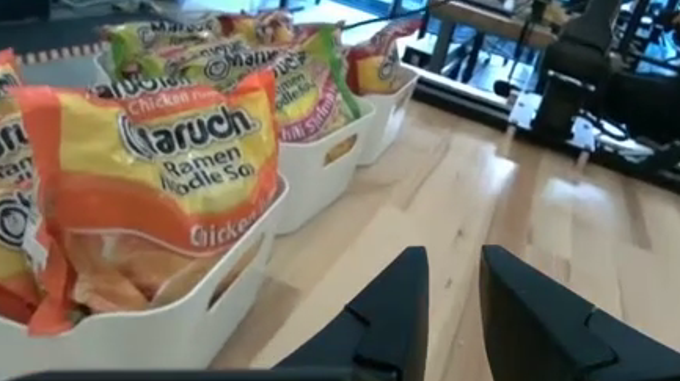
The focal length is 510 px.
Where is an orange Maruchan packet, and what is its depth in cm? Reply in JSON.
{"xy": [157, 185], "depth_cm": 20.5}
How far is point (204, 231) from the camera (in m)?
0.22
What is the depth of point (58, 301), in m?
0.20
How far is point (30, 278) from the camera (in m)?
0.20
